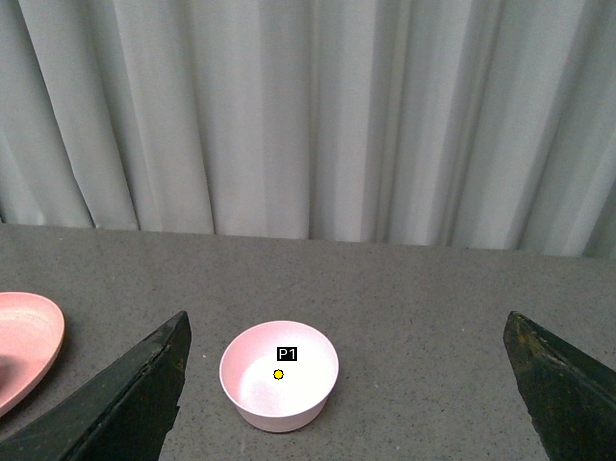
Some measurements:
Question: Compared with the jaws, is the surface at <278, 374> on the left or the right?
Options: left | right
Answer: left

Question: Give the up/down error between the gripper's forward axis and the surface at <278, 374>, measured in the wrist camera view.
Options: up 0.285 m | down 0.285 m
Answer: down 0.285 m

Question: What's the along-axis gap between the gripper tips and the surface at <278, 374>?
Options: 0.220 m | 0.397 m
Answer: 0.220 m

